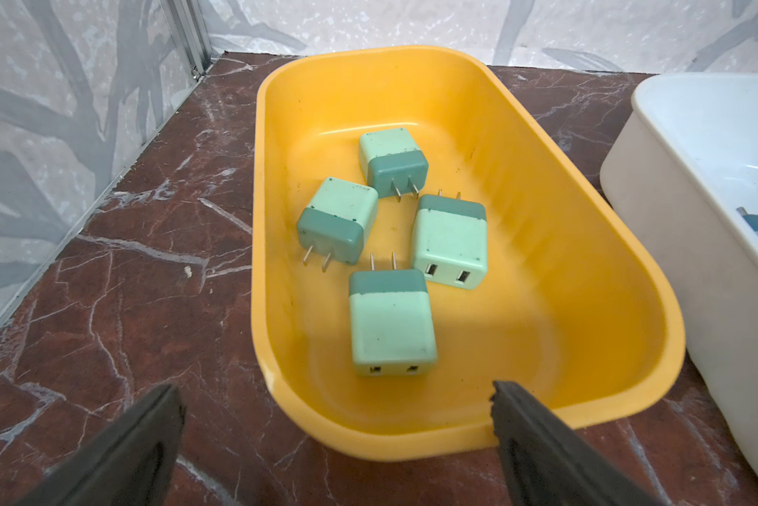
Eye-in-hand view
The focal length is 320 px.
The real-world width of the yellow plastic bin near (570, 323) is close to 16.2 cm.
